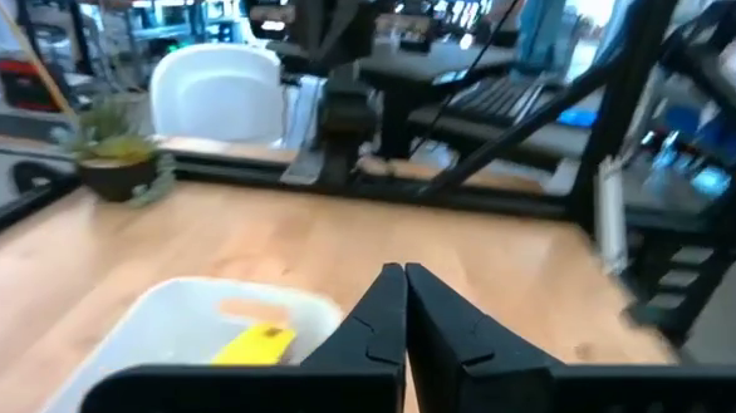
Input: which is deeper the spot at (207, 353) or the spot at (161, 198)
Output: the spot at (161, 198)
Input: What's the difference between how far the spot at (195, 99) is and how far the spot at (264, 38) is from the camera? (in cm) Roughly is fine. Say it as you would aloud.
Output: eighty-five centimetres
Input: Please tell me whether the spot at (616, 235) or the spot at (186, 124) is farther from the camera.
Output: the spot at (186, 124)
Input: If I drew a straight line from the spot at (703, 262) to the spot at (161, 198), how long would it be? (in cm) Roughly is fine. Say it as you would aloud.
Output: eighty-one centimetres
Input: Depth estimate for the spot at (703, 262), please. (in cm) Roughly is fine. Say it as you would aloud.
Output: sixty-two centimetres
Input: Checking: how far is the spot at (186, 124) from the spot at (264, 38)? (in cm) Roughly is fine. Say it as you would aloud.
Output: ninety-seven centimetres
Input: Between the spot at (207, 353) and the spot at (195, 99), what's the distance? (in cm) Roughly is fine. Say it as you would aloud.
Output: one hundred thirteen centimetres
